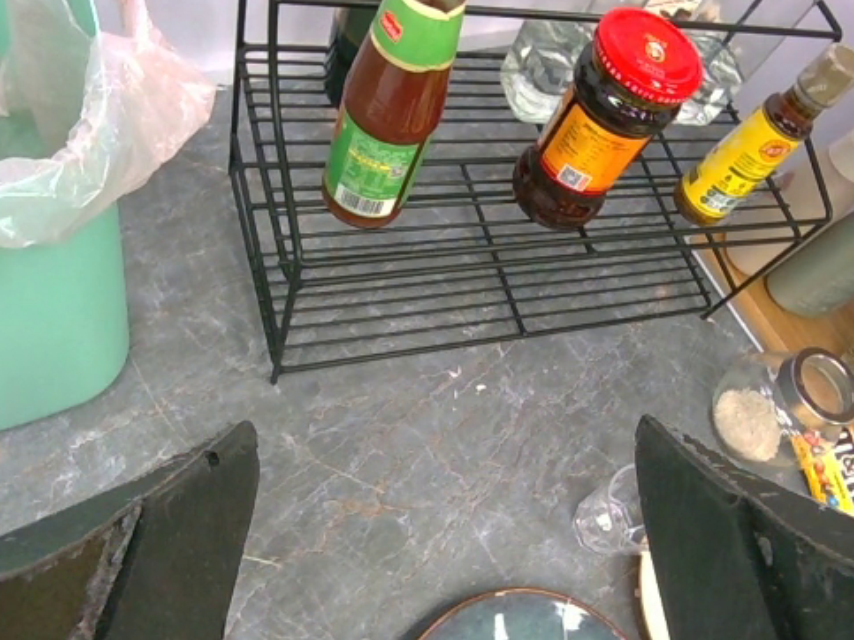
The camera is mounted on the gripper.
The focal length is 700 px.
**Question:** Sliding the camera sideways to centre the red-lidded jar, which way should it move, left or right?
**Answer:** right

**Question:** Turned upside down, would this picture show the red-lidded jar on the gripper's right?
**Answer:** no

**Question:** With 12 o'clock as straight ahead, which is closer to the direction of the yellow-capped sauce bottle near column 748, row 156 for a viewer in front of the camera looking back at it: 9 o'clock or 3 o'clock?
**Answer:** 9 o'clock

